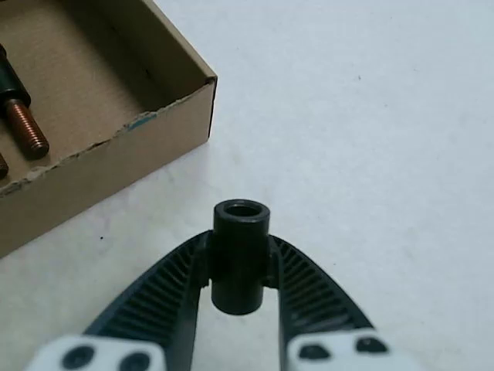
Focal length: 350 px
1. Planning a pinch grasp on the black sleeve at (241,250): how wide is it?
It measures about 2.1 centimeters.
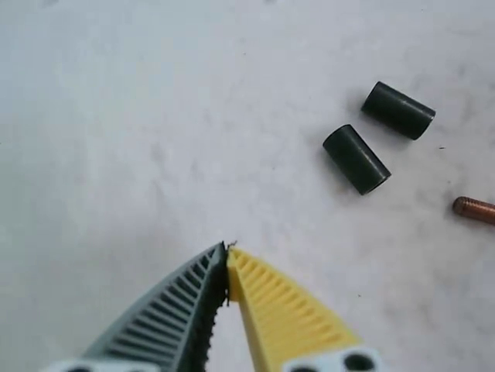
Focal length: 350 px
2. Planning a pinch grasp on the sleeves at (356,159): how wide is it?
It measures about 1.8 centimeters.
